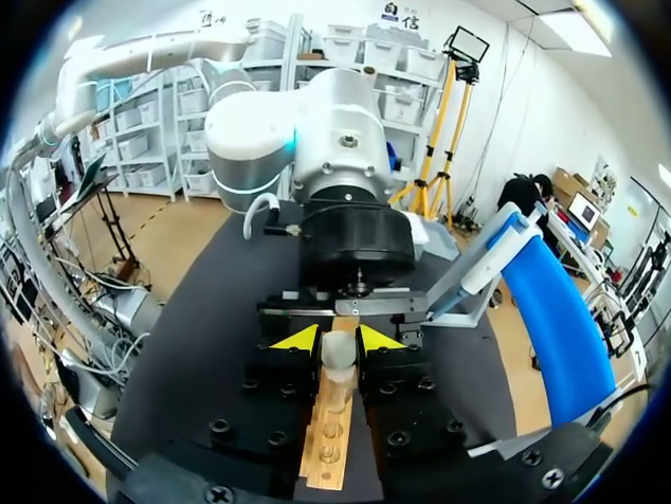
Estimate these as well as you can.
From the camera, how far is the point at <466, 218>? [centimeters]
Answer: 229.9 cm
Check whether the distance from the camera to the point at <339, 89> exceeds 47 cm. Write 1 for yes and 0 for no.
Answer: 0
How far from the point at <339, 89> is the point at <373, 305>? [centimeters]
Answer: 22.0 cm
Could you estimate how far the point at <373, 305> is from the camera? [centimeters]
Answer: 15.9 cm
what depth is the point at <267, 275> at
[centimeters]
Answer: 45.4 cm
I'd like the distance from the camera to the point at <472, 169>. [centimeters]
Answer: 202.4 cm
